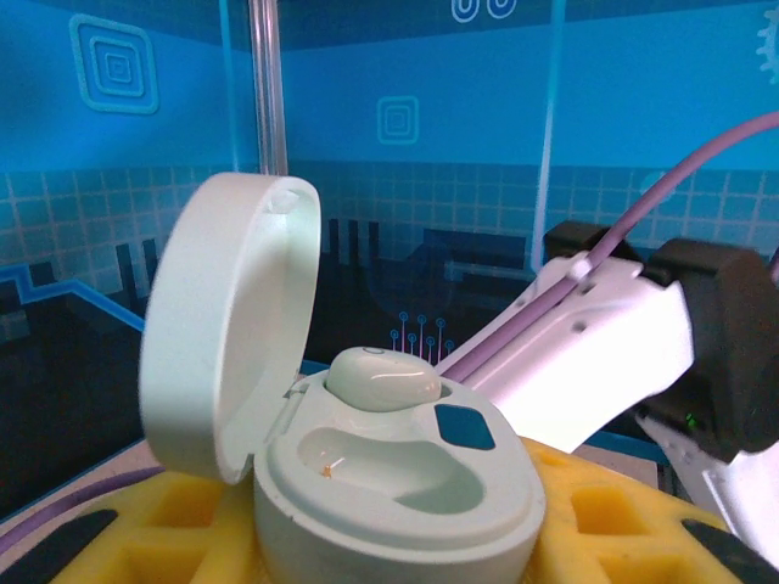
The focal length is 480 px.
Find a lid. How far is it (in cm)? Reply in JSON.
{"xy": [203, 279], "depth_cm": 5.0}
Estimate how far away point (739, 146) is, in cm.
59.0
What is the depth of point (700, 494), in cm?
30.8
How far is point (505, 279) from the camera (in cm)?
77.2
